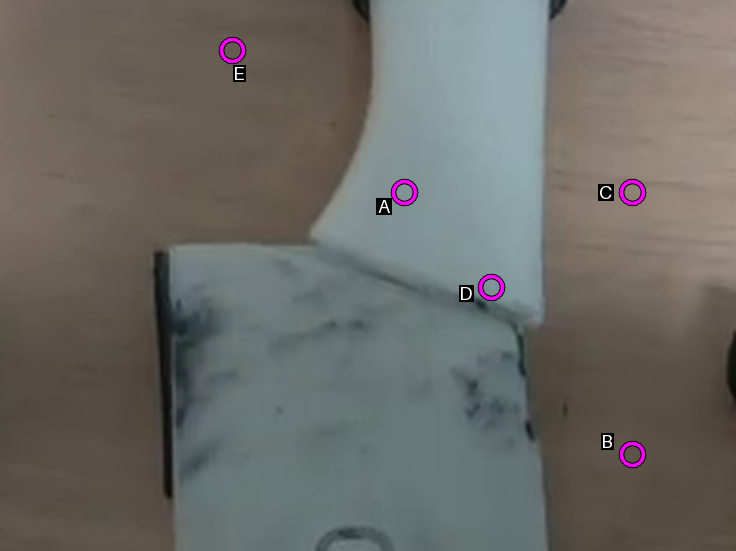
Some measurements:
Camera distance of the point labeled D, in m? 0.134 meters
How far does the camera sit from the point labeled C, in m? 0.155 meters
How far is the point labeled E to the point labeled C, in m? 0.063 meters
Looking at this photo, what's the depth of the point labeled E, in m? 0.156 meters
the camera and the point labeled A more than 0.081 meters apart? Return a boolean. true
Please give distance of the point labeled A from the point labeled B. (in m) 0.049 meters
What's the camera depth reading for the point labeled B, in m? 0.146 meters
